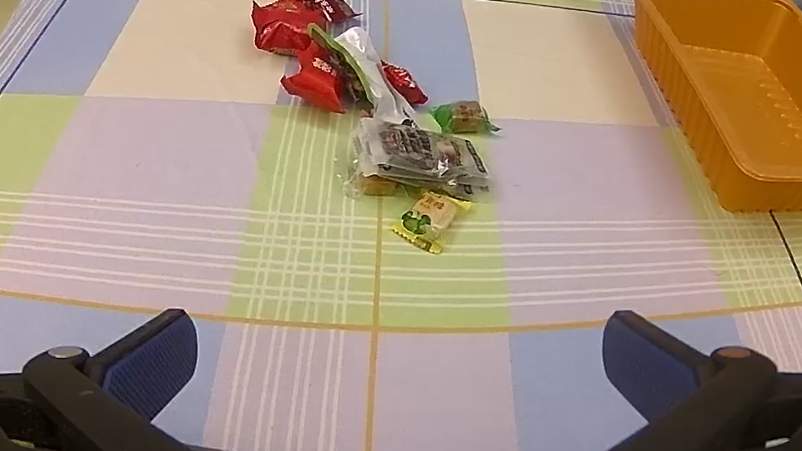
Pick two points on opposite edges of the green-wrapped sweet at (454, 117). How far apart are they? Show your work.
Real size ≈ 3.8 cm
Edge pixels: (431, 117), (488, 117)
Apparent size = 488 - 431 = 57 px
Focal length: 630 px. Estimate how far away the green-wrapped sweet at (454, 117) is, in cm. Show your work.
Distance from the camera = focal length * real size / apparent size = 630 * 3.8 / 57 = 42.0 cm
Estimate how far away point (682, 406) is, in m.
0.08
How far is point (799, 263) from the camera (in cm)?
35.9
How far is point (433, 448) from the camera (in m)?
0.26
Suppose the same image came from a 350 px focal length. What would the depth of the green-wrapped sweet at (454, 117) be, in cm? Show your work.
Distance from the camera = focal length * real size / apparent size = 350 * 3.8 / 57 = 23.3 cm
